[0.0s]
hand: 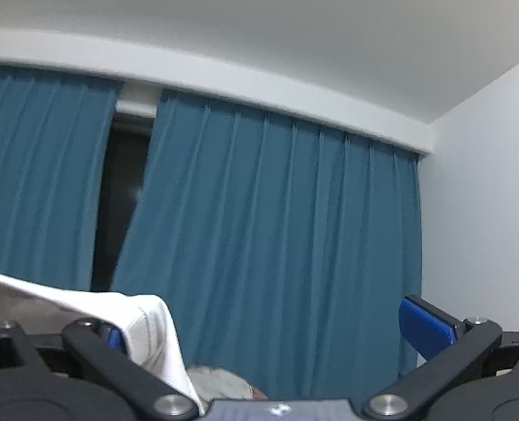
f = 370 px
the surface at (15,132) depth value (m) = 1.57
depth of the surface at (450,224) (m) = 1.97
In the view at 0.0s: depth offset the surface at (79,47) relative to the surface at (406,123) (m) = -0.47
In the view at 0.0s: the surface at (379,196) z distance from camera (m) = 2.16
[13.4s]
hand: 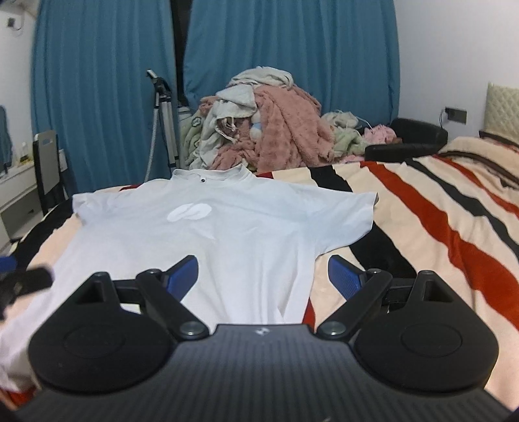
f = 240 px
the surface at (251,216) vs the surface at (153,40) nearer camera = surface at (251,216)
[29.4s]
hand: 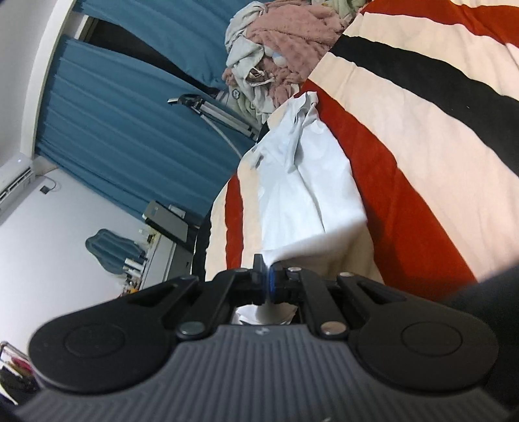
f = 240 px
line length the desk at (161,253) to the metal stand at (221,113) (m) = 1.06
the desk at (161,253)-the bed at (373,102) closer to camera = bed
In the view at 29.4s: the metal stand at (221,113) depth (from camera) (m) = 1.52
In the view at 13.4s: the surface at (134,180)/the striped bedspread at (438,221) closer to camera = striped bedspread at (438,221)
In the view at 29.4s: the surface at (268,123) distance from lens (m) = 0.75
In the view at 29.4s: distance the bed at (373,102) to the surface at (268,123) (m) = 0.40
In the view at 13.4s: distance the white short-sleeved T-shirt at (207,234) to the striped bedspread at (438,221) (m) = 0.51
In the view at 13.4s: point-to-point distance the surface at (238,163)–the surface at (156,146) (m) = 0.65
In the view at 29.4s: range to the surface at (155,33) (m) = 1.27
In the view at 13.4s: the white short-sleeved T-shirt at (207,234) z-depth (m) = 0.43
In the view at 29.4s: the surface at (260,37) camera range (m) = 1.01
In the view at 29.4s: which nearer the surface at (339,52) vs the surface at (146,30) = surface at (339,52)
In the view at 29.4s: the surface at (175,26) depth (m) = 1.27
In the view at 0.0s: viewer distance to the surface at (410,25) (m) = 1.40
